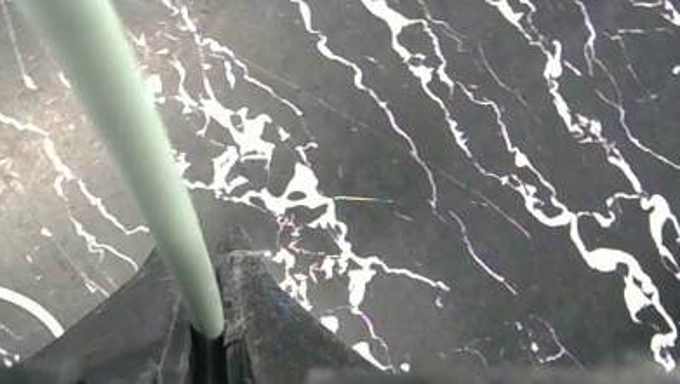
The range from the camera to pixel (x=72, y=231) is 301 millimeters.
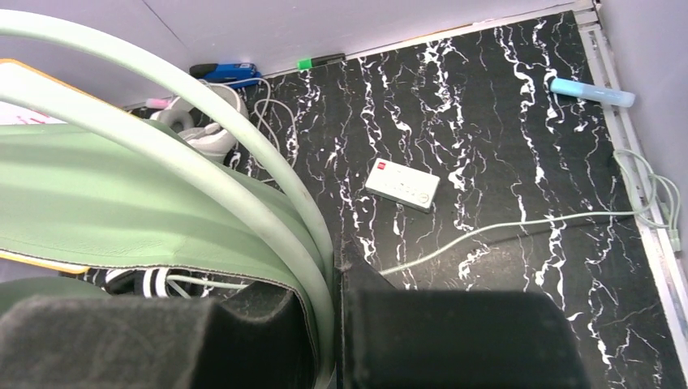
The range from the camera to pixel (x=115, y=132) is 73 millimeters.
